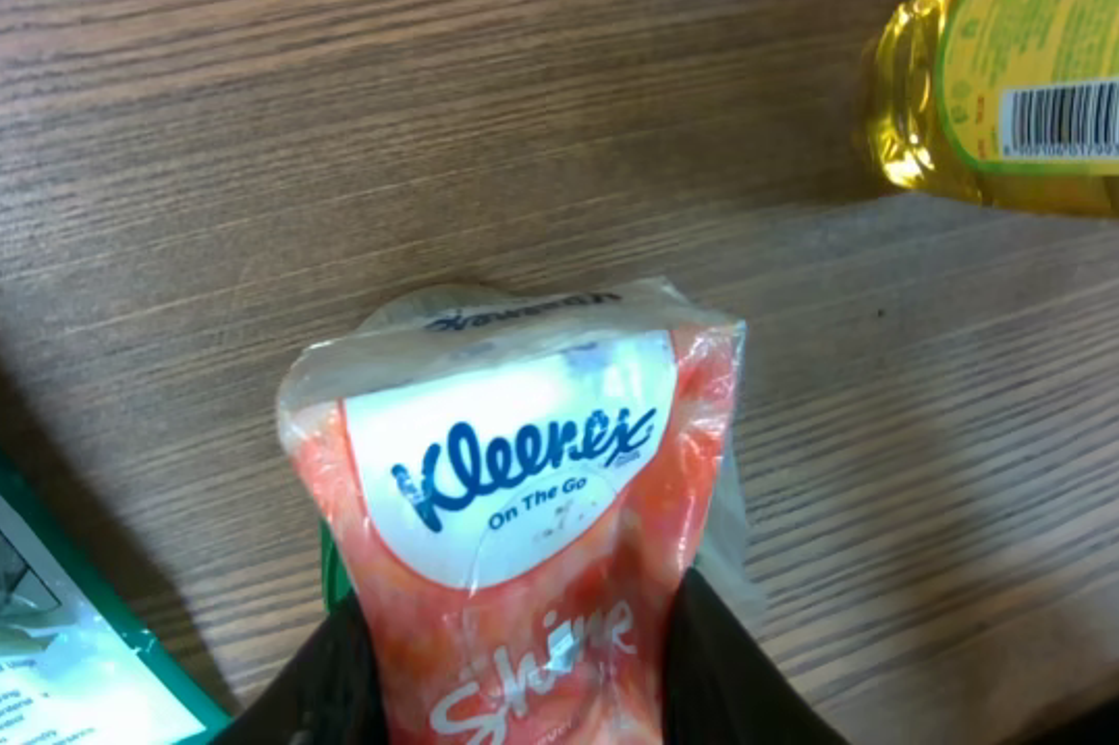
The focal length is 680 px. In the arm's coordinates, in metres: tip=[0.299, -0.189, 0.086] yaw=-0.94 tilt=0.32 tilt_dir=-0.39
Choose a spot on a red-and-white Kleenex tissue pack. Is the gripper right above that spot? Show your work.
Red-and-white Kleenex tissue pack: pixel (526, 476)
Going straight down, the gripper lands at: (540, 611)
Error right in the image ≈ -0.007 m
Error up in the image ≈ 0.028 m
Image right, in the arm's axes = (cos(yaw), sin(yaw)) = (cos(-0.94), sin(-0.94)) = (0.590, -0.808)
Image up, in the arm's axes = (-sin(yaw), cos(yaw)) = (0.808, 0.590)
Move = error right · image right + error up · image up = -0.007 · (0.590, -0.808) + 0.028 · (0.808, 0.590) = (0.018, 0.022) m
New position = tip + move = (0.299, -0.189) + (0.018, 0.022) = (0.317, -0.167) m
Length of the move = √(0.018² + 0.022²) = 0.028 m
Lined up (within 0.02 m)? 0.028 ≥ 0.02, so no
